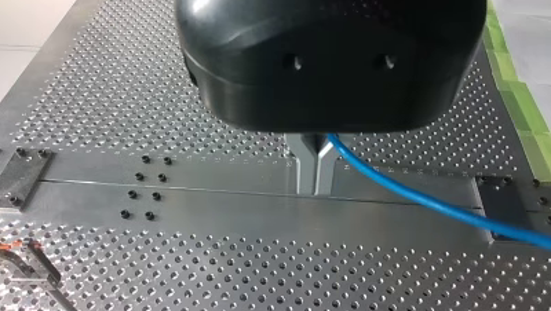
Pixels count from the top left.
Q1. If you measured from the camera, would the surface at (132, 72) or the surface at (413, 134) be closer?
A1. The surface at (413, 134).

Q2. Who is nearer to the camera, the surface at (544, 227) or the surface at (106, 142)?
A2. The surface at (544, 227).

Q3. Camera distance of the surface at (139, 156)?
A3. 58.7 cm.

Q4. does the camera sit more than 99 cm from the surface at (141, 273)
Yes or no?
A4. No.

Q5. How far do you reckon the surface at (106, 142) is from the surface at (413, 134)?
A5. 44.5 cm.

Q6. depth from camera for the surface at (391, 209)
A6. 52.8 cm.

